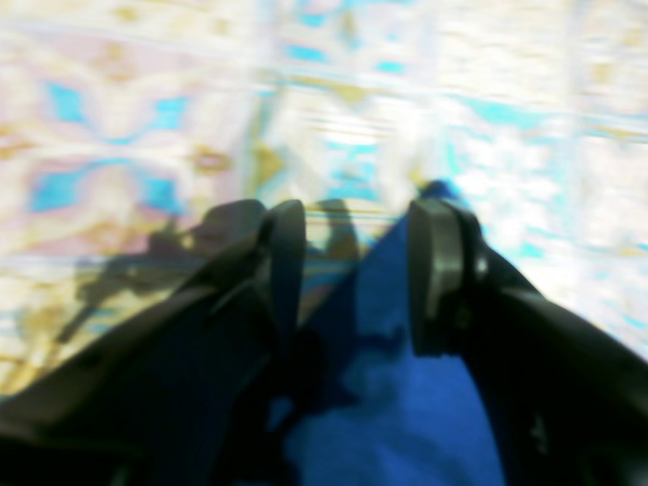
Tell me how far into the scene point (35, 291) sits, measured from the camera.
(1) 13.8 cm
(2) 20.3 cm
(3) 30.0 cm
(1)
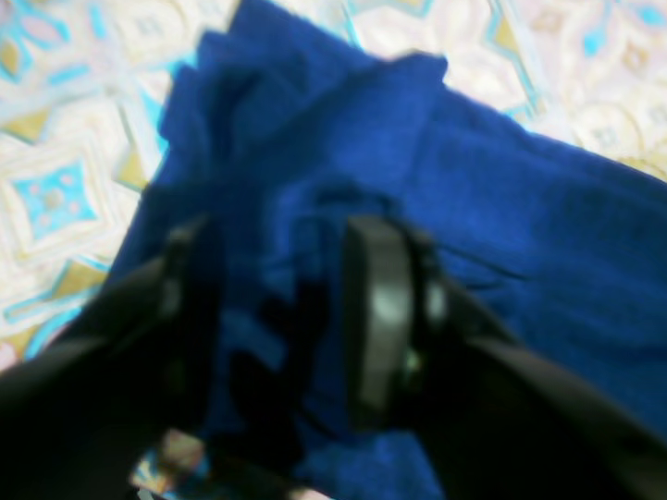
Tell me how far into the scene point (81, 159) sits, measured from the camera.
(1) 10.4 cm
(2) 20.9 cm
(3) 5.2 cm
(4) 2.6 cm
(2)
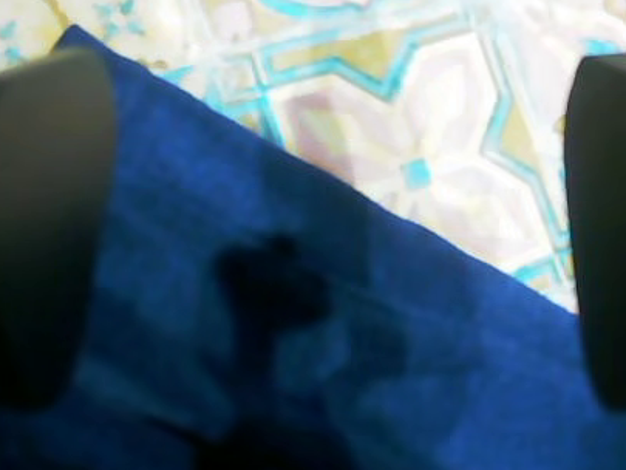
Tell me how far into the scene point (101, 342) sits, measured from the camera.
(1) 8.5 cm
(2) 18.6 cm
(2)
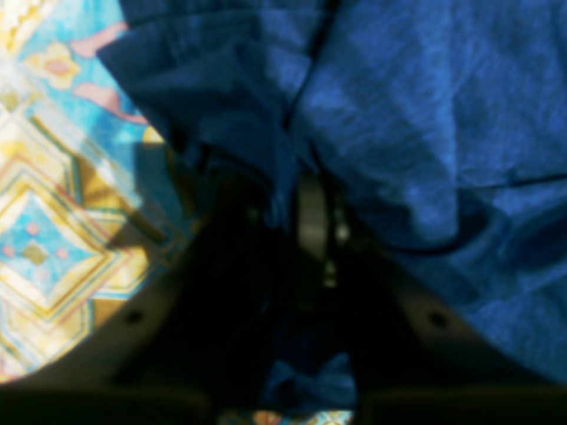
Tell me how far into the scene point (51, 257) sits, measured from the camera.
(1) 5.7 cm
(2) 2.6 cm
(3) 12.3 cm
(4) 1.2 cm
(3)
